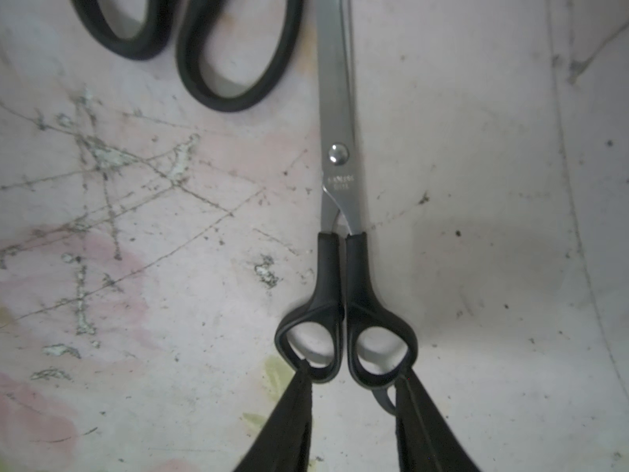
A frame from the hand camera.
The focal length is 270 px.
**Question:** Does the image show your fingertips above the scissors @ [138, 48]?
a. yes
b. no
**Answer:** b. no

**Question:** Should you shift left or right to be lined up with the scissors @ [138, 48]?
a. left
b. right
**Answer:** a. left

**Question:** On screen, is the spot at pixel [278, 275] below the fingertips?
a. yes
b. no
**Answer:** b. no

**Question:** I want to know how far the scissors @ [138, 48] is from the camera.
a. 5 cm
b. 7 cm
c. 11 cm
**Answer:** b. 7 cm

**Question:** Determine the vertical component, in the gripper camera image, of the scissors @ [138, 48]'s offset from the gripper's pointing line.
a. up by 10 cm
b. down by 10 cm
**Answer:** a. up by 10 cm

